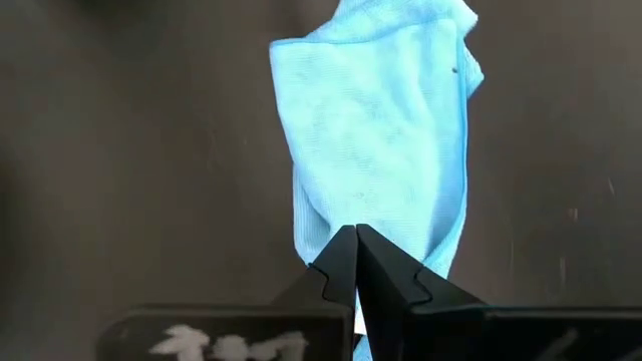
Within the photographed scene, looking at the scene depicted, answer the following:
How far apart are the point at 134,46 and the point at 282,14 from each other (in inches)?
5.04

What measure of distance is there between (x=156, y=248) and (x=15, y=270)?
0.372ft

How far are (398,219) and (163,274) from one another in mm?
184

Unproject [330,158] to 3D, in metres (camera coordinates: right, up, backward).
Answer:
(0.006, 0.017, -0.237)

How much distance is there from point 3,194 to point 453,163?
360 millimetres

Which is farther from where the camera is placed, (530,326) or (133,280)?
(133,280)

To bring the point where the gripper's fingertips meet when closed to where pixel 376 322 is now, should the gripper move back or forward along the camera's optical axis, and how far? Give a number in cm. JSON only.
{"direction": "back", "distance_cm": 3.0}

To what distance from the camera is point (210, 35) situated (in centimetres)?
27.2

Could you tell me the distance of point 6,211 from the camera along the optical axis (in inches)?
10.20

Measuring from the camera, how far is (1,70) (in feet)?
0.896

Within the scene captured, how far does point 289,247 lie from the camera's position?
25.0 cm

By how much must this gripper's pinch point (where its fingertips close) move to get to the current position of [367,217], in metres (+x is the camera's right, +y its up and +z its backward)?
(0.021, -0.005, -0.118)

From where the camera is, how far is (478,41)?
0.876ft

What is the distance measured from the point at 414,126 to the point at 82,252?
10.91 inches

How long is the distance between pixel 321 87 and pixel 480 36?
0.143 meters

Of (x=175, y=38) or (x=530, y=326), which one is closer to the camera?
(x=530, y=326)

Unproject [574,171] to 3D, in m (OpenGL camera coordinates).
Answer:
(0.197, 0.008, -0.252)

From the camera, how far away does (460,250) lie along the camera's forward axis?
0.246m

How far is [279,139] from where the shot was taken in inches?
10.23

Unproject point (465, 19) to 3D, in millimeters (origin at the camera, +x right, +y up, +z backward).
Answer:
(113, 129, -255)

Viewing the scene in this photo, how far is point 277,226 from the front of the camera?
252 mm

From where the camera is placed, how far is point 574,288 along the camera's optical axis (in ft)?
0.792

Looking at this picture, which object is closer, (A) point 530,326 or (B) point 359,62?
(A) point 530,326

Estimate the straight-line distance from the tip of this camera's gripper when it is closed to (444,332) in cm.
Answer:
6.5

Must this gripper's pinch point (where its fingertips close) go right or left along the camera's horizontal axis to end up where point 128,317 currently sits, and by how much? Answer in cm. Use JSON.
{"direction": "left", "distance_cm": 3.2}
